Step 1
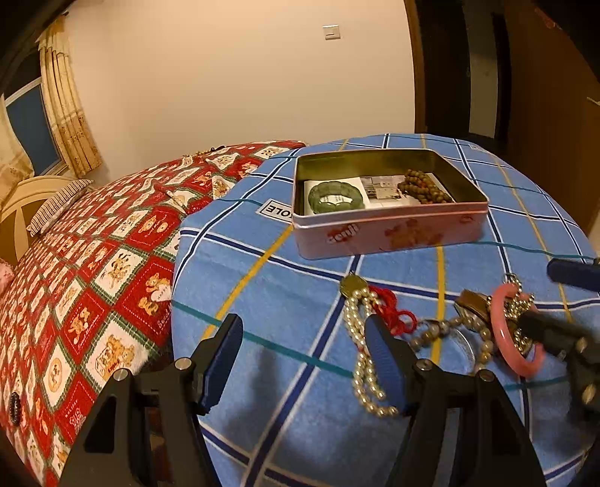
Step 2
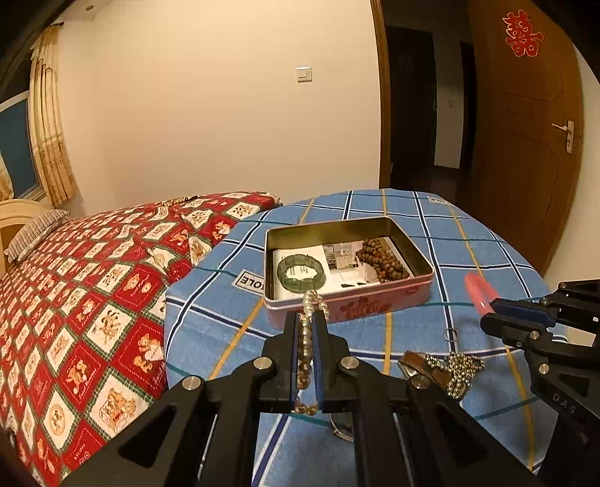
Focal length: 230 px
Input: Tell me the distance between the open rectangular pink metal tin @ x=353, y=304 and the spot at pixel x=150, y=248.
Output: 412 mm
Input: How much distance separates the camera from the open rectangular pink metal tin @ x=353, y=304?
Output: 239 mm
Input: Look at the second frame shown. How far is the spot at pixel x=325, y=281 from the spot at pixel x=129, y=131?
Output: 2069 mm
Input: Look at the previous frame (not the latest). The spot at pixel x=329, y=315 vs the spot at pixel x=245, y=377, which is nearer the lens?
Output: The spot at pixel x=245, y=377
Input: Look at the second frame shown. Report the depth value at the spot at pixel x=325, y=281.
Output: 308 mm
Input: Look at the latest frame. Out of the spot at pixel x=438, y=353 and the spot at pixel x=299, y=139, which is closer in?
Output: The spot at pixel x=438, y=353
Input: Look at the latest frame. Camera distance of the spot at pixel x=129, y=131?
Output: 1286 mm
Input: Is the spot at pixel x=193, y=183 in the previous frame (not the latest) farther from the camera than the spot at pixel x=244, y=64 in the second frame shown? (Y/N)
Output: N
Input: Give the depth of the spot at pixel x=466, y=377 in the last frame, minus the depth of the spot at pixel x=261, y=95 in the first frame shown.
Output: -1022 mm
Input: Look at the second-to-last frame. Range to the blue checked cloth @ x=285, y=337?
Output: 150 mm
